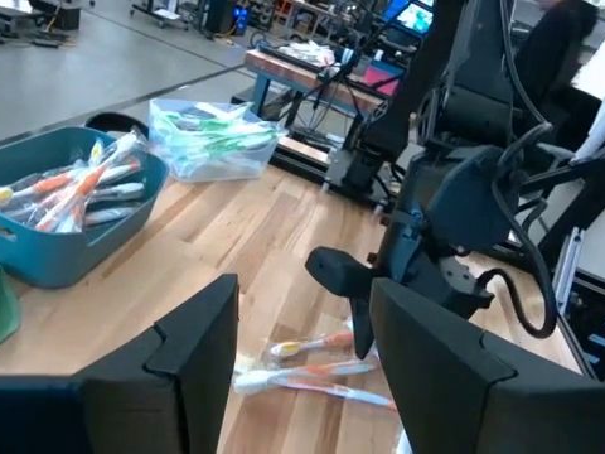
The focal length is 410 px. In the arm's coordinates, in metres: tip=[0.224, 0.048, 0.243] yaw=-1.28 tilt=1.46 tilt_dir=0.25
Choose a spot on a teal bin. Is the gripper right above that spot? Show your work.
Teal bin: pixel (49, 259)
Spot straight below the gripper: below the image
Offset right in the image ≈ -0.160 m
Offset up in the image ≈ 0.221 m
Image right, in the arm's axes = (cos(yaw), sin(yaw)) = (cos(-1.28), sin(-1.28)) = (0.287, -0.958)
Image up, in the arm's axes = (-sin(yaw), cos(yaw)) = (0.958, 0.287)
Move = offset right · image right + offset up · image up = -0.160 · (0.287, -0.958) + 0.221 · (0.958, 0.287) = (0.166, 0.217) m
Target = tip + move = (0.224, 0.048) + (0.166, 0.217) = (0.390, 0.265) m
Distance to move = √(0.166² + 0.217²) = 0.273 m
Lined up (within 0.02 m)? 0.273 ≥ 0.02, so no
